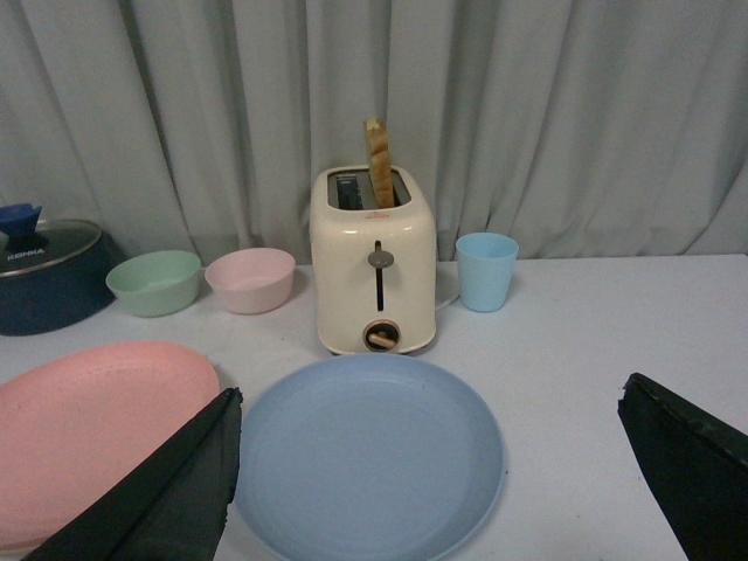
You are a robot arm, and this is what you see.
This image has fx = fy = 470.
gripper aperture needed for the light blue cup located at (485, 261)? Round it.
~6 cm
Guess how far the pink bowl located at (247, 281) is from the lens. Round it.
~67 cm
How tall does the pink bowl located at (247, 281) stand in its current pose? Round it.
~4 cm
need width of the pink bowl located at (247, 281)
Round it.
~11 cm
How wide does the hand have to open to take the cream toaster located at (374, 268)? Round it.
~12 cm
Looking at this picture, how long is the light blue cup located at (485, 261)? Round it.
~10 cm
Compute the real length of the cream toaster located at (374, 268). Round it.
~18 cm
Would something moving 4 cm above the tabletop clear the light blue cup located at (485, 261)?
No
